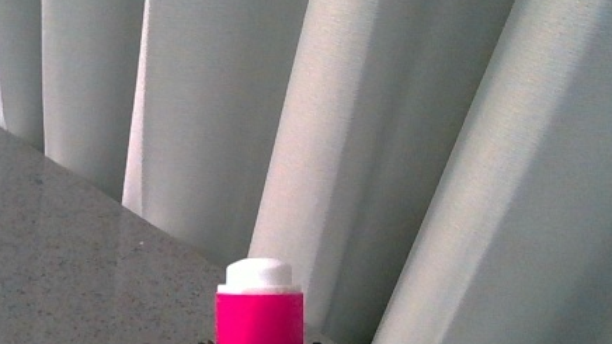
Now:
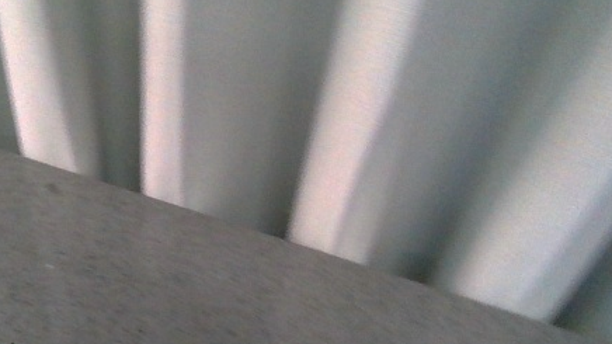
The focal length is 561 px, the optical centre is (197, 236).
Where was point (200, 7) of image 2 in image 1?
[528, 186]
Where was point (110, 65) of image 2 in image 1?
[373, 217]
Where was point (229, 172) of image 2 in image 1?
out of view
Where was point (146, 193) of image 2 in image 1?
out of view
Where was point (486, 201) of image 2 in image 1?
out of view
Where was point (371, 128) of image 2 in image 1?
out of view
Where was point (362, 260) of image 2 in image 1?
out of view
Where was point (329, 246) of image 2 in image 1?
out of view
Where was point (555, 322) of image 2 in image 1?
out of view
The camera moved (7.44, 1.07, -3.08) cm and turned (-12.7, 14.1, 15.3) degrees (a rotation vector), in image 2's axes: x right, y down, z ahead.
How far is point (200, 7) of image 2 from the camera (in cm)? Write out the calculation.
Same point in image 1: (528, 186)
Lens distortion: small
Corrected for the turn = (528, 186) rotated by (12.7, -14.1, -15.3) degrees = (338, 3)
Shift in x = 338 − 200 = 138 px
Pixels from centre = 338 − 197 = 141 px
Depth = (focal length × move right − pixels from centre × move ahead) / shift = (561 × 7.44 − 141 × (-3.08)) / 138 = (4173.84 − (-434.28)) / 138 = 4608.12 / 138 = 33.4 cm
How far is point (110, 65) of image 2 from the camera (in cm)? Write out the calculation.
Same point in image 1: (373, 217)
Lens distortion: small
Corrected for the turn = (373, 217) rotated by (12.7, -14.1, -15.3) degrees = (207, 66)
Shift in x = 207 − 110 = 97 px
Pixels from centre = 207 − 197 = 10 px
Depth = (focal length × move right − pixels from centre × move ahead) / shift = (561 × 7.44 − 10 × (-3.08)) / 97 = (4173.84 − (-30.8)) / 97 = 4204.64 / 97 = 43.3 cm
